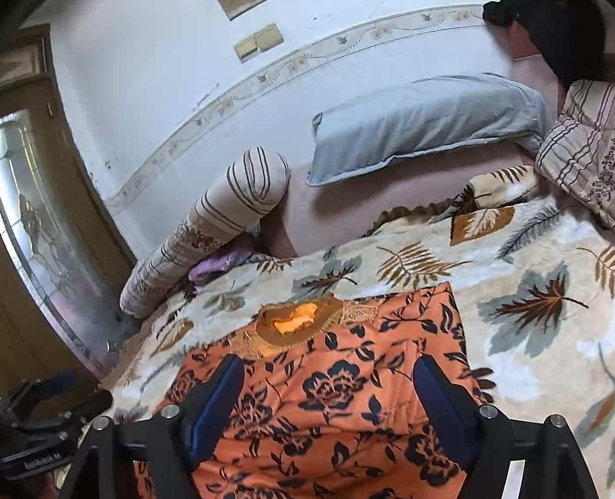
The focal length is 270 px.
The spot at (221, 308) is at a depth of 61.6 cm.
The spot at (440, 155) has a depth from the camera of 51.9 cm.
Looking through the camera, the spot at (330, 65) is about 72.7 cm away.
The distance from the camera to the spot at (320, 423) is 22.5 cm.
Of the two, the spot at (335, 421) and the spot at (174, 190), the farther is the spot at (174, 190).
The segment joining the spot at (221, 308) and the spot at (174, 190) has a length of 72.4 cm.
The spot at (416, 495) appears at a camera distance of 12.6 cm.
